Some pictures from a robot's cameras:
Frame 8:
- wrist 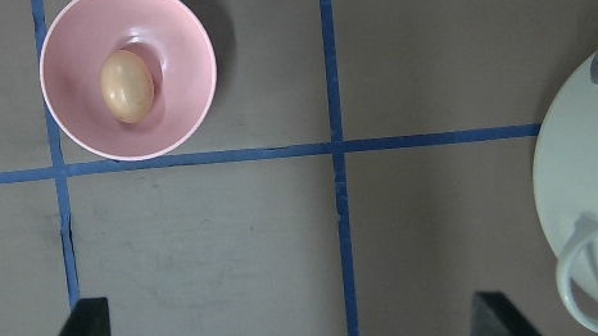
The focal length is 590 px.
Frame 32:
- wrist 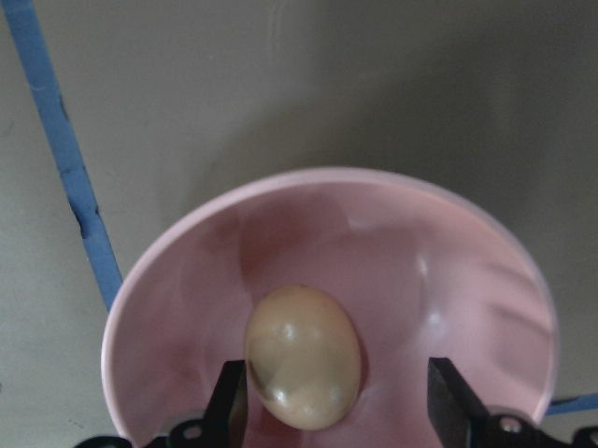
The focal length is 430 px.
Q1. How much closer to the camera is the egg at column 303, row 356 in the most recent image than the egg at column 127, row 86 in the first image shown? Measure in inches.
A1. 12.7

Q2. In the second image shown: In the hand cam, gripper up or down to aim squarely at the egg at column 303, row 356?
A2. up

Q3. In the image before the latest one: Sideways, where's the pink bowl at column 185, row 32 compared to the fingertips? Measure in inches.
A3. left: 2.2

